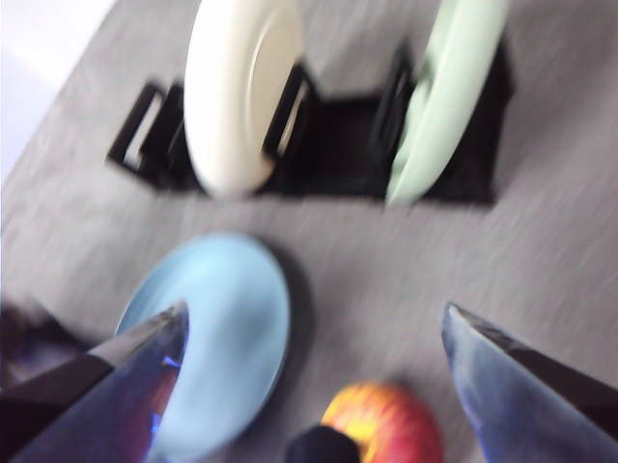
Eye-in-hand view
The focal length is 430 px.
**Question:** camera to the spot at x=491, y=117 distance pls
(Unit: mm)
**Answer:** It's 316mm away.

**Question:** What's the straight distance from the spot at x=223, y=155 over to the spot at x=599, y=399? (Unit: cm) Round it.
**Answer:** I get 28cm.

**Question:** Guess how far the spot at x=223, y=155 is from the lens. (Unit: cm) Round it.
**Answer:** I'd estimate 32cm.

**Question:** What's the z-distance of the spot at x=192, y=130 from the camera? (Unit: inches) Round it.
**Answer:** 12in or so.

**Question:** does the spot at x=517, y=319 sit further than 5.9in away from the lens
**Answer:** yep

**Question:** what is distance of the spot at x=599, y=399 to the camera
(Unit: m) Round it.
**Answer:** It's roughly 0.08m from the lens.

